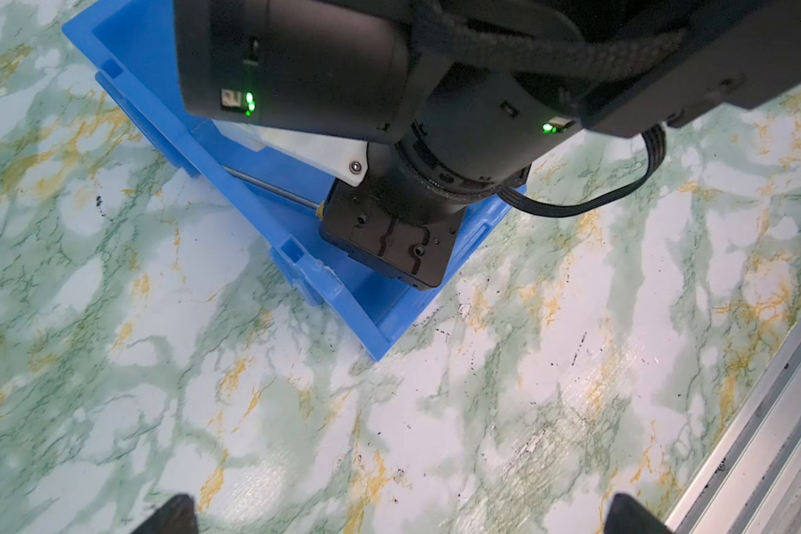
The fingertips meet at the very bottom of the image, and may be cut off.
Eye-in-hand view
Prompt: Along the gripper's pointing direction, would the bin at pixel column 135, row 45 lie beyond a 50cm advance?
Response: No.

Prompt: For the bin at pixel column 135, row 45, what's the left/right correction for the gripper? In centimeters, please. Number only. Positive means left.
Response: +14.6

